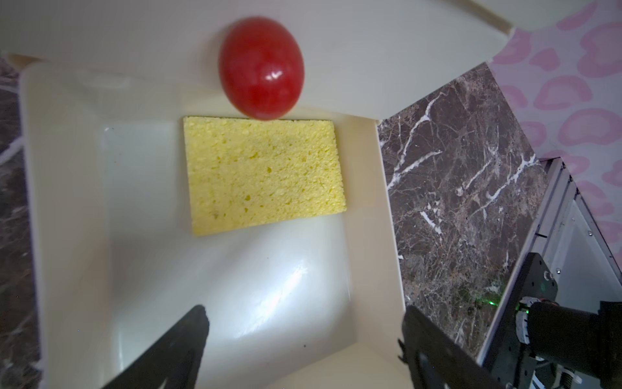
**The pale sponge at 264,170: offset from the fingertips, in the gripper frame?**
3.0 centimetres to the left, 2.8 centimetres up, 9.2 centimetres forward

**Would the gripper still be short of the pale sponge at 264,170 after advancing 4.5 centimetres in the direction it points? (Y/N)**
Y

